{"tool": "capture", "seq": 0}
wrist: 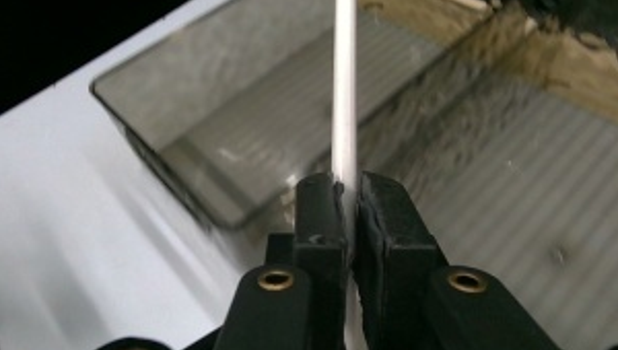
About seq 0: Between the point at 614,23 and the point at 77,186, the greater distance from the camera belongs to the point at 77,186.
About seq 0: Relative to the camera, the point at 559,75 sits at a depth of thirty-one centimetres.
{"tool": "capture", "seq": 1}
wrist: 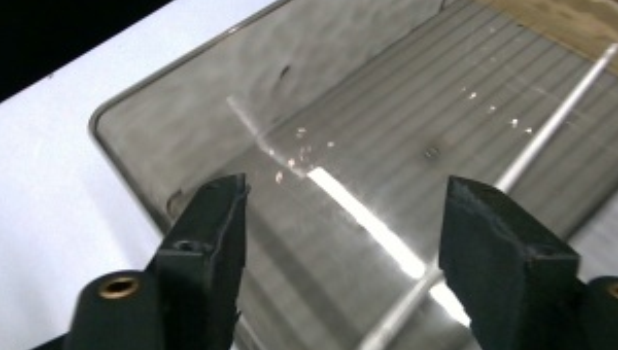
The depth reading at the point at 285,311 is twenty-one centimetres.
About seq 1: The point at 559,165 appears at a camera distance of twenty-three centimetres.
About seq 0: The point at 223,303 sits twenty-six centimetres from the camera.
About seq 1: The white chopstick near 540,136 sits twenty-four centimetres from the camera.
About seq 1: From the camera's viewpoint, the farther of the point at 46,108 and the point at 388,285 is the point at 46,108.
